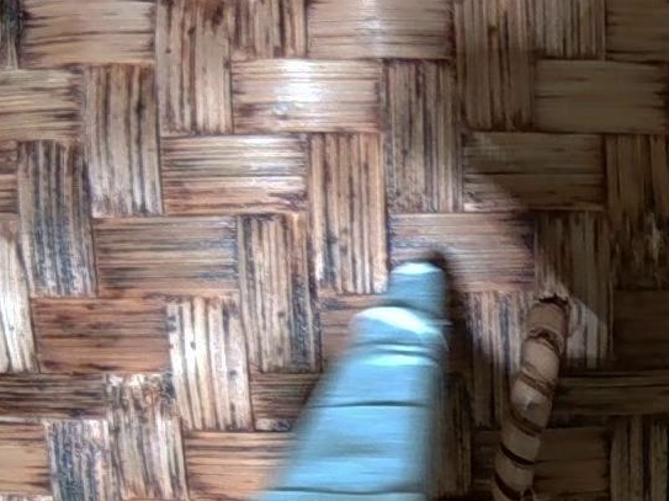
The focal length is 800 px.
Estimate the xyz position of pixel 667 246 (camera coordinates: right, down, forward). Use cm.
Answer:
(5.8, -0.1, 13.5)

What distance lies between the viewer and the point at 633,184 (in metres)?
0.135

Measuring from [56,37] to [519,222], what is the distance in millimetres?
85

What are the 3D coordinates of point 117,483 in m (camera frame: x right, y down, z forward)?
(-0.038, 0.042, 0.150)

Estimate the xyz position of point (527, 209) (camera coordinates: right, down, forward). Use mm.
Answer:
(34, -7, 137)

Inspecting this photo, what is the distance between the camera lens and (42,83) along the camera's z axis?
0.503 ft

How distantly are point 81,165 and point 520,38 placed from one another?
78mm

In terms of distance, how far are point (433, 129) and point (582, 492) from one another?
0.229 feet

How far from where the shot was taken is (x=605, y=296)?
13.6 centimetres

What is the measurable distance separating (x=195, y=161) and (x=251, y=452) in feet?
0.169

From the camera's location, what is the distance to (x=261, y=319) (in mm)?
144

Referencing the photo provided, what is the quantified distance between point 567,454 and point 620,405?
0.013 meters

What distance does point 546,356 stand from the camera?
134mm

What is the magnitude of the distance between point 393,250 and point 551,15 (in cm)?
4.9

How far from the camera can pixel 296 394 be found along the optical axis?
0.144 metres

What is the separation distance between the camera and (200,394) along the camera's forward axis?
0.481 ft

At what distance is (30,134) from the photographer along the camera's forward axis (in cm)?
15.3

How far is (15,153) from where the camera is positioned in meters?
0.154
